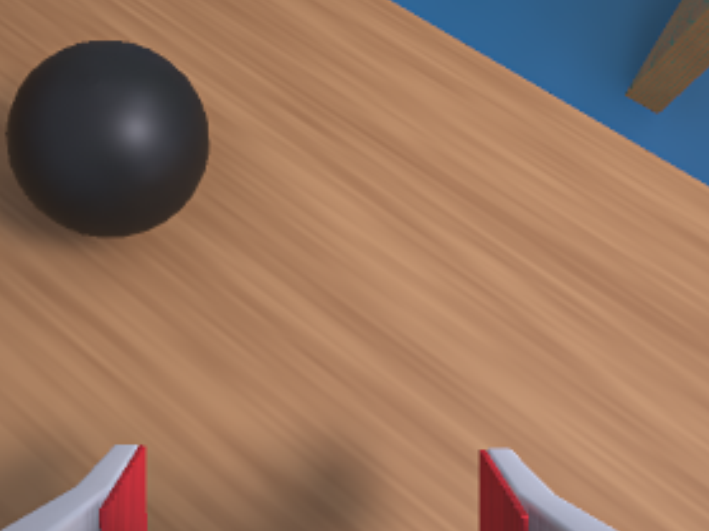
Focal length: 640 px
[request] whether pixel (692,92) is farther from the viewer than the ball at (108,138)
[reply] Yes
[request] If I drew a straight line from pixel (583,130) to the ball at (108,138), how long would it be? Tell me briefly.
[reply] Straight line: 172 millimetres.
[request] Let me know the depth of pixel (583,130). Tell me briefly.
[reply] Looks like 241 millimetres.
